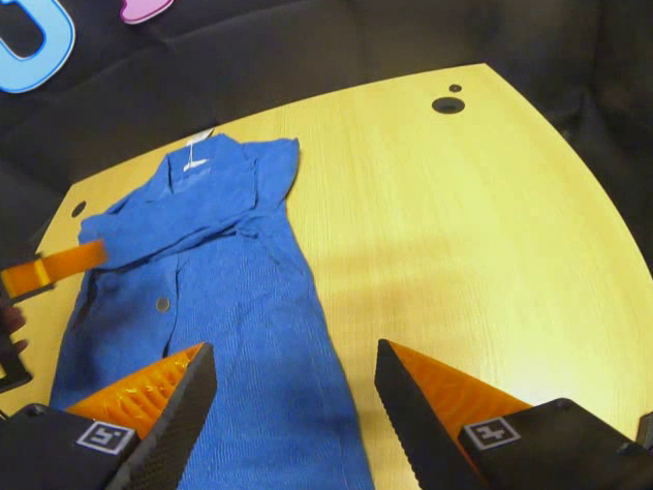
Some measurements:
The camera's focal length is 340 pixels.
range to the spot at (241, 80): 21.8 inches
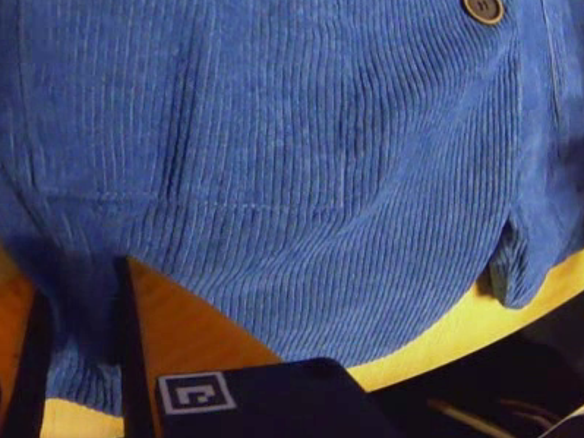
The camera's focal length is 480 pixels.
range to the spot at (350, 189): 6.7 inches
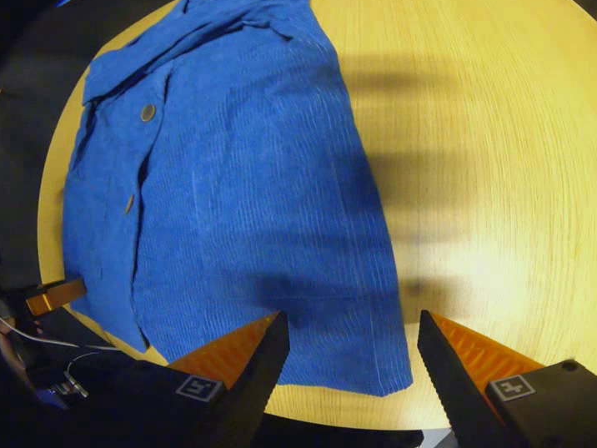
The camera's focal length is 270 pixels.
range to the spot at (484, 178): 5.2 inches
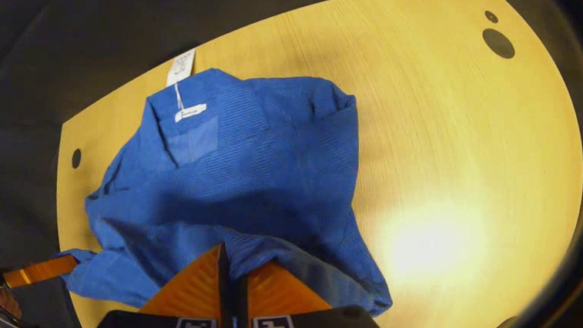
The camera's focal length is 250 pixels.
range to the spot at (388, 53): 10.7 inches
